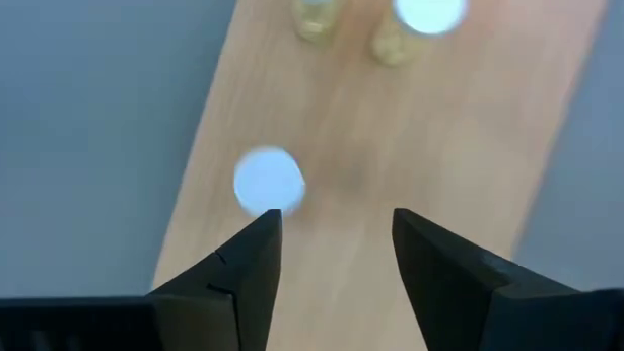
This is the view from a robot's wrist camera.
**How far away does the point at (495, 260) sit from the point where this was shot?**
~2.8 inches

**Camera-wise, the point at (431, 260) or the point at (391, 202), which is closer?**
the point at (431, 260)

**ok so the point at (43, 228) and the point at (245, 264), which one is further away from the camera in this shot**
the point at (43, 228)

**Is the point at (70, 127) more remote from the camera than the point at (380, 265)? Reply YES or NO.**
YES

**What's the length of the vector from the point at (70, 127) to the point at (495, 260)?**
~10.2 inches

